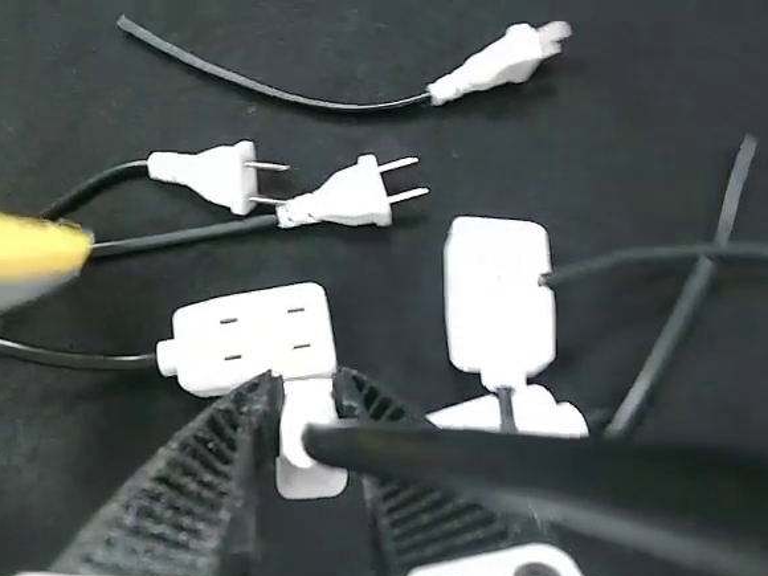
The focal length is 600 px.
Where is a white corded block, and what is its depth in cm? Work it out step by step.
Location: (499, 310)
Endpoints: (497, 219), (502, 386)
Apparent span = √((502 - 497)² + (386 - 219)²) = 167 px
Physical span ≈ 5.5 cm
Depth = focal length · physical span / apparent span = 600 · 5.5 / 167 = 19.8 cm
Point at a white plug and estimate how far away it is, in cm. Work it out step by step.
Location: (514, 56)
Endpoints: (488, 47), (514, 82)
Apparent span = √((514 - 488)² + (82 - 47)²) = 44 px
Physical span ≈ 1.7 cm
Depth = focal length · physical span / apparent span = 600 · 1.7 / 44 = 23.2 cm
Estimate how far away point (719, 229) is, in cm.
21.9
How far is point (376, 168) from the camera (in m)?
0.213
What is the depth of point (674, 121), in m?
0.232
